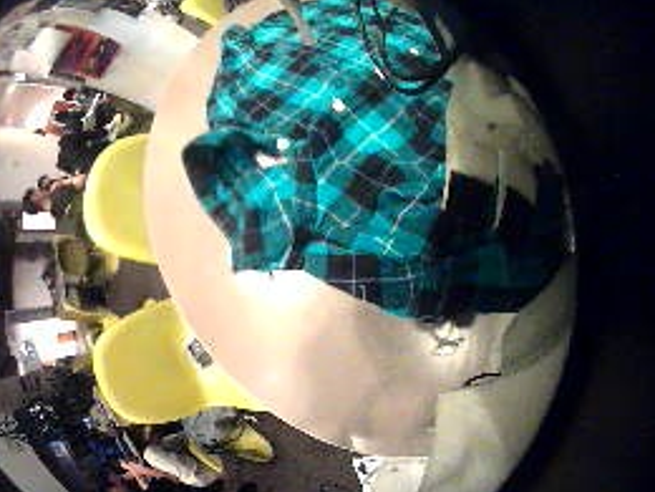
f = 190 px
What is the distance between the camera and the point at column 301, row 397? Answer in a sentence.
It's about 17.0 centimetres away.

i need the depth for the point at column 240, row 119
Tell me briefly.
Roughly 18.3 centimetres from the viewpoint.

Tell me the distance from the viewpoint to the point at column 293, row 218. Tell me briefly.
15.3 centimetres.

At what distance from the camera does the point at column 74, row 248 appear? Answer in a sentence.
Its depth is about 77.4 centimetres.

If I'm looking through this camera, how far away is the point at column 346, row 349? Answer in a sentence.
Its depth is about 17.0 centimetres.

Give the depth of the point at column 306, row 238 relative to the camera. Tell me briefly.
16.6 centimetres or so.

